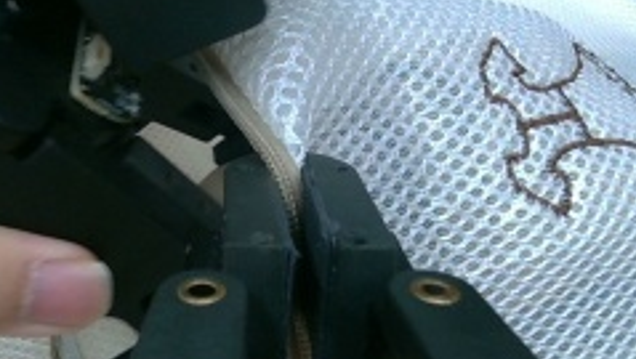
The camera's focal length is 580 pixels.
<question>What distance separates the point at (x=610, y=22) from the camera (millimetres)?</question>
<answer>362 millimetres</answer>
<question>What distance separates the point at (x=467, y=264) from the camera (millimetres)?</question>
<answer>167 millimetres</answer>
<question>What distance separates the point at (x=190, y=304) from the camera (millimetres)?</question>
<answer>82 millimetres</answer>
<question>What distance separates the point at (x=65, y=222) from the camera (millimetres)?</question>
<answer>85 millimetres</answer>
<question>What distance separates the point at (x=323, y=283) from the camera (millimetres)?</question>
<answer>97 millimetres</answer>
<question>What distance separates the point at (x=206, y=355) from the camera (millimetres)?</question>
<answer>72 millimetres</answer>
